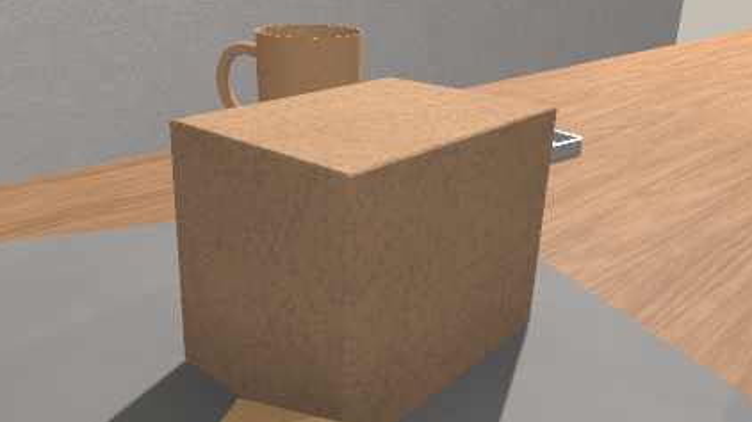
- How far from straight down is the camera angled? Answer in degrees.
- approximately 69°
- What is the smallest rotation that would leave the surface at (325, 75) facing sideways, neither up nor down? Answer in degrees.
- approximately 2°
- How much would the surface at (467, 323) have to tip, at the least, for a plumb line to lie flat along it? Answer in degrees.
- approximately 0°
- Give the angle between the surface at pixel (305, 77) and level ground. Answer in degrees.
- approximately 88°
